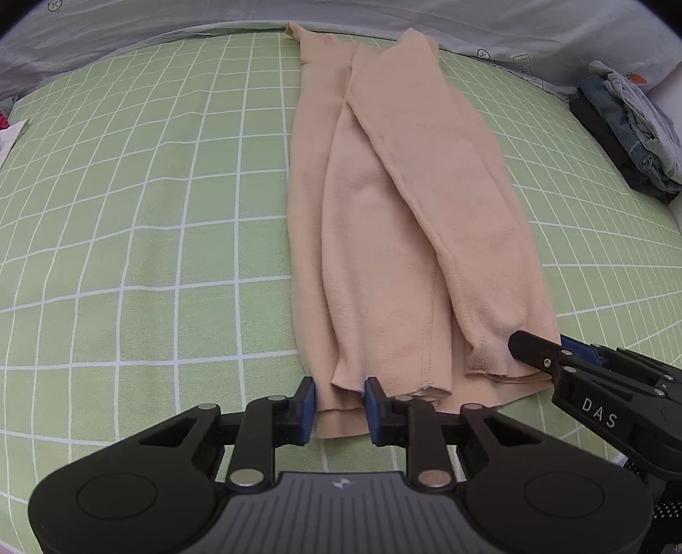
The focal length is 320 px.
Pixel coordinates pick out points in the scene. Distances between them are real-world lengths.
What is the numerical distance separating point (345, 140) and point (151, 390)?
0.645 feet

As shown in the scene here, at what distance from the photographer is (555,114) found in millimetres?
385

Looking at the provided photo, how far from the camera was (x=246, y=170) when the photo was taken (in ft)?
0.647

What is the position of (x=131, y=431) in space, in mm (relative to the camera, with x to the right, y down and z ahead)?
(-101, 59, 122)

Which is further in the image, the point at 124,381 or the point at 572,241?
the point at 572,241

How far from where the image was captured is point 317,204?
0.181m

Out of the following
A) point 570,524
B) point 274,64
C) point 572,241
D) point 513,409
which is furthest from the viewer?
point 274,64

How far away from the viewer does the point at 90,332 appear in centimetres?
13.5

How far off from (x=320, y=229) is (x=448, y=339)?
9.2 cm

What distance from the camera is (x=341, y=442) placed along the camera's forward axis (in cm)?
13.7

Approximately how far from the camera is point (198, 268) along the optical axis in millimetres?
163

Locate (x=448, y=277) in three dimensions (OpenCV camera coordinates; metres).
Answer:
(0.059, -0.018, 0.164)

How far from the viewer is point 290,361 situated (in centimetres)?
14.9

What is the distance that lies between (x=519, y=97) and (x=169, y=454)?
0.595 meters

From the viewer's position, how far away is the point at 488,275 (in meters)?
0.176

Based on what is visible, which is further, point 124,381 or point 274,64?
point 274,64

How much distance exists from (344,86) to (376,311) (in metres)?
0.219

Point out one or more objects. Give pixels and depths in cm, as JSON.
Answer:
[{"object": "peach garment", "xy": [397, 222], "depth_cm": 17.7}, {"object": "green checked bed cover", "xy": [149, 213], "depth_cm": 17.2}]
